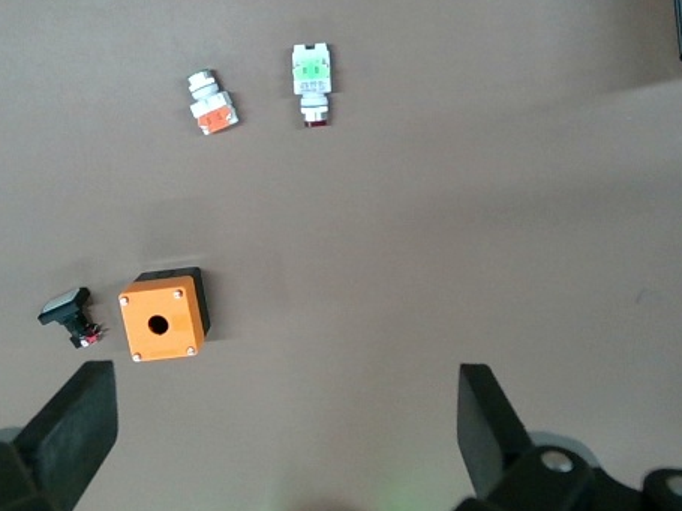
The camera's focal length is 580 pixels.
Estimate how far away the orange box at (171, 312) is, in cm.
60.1
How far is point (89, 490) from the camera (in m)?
0.715
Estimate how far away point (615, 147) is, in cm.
61.0
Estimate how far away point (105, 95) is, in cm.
62.0
